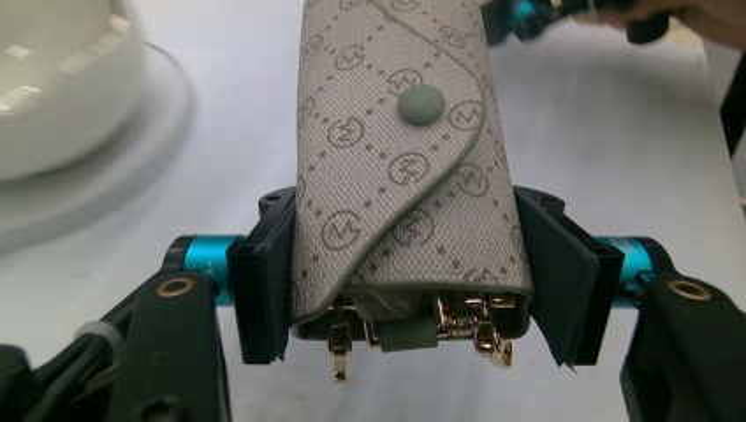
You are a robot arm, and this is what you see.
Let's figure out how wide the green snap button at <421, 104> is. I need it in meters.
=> Roughly 0.011 m
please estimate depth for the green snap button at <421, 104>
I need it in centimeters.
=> Roughly 9.3 cm
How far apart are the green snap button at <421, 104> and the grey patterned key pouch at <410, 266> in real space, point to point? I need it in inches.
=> Roughly 1.5 in
